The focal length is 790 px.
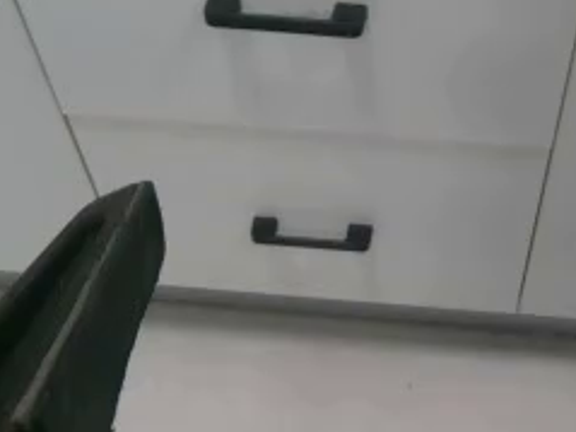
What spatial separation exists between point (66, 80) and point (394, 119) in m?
0.23

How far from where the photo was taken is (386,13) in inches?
19.47

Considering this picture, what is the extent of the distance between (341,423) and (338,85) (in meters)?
0.37

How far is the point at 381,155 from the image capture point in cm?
58.7

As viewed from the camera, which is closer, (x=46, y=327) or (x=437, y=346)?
(x=46, y=327)

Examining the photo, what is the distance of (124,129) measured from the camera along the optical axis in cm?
60.9

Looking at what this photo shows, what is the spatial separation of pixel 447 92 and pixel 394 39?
55mm

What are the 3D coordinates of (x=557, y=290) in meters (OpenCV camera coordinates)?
(0.239, 0.067, 0.676)

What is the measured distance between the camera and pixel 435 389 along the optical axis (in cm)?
77.9

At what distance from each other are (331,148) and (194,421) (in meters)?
0.34

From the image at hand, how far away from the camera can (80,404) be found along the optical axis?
98mm

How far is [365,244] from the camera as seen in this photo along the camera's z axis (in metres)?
0.65

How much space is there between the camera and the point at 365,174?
1.985ft

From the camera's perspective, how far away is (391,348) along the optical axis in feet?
2.67

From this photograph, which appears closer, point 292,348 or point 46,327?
point 46,327

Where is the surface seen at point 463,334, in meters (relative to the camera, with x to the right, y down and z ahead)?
(0.185, 0.126, 0.815)

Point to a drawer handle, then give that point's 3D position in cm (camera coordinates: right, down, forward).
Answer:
(285,20), at (-0.1, -11.9, 49.0)

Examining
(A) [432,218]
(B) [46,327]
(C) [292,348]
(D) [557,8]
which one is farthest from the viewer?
(C) [292,348]
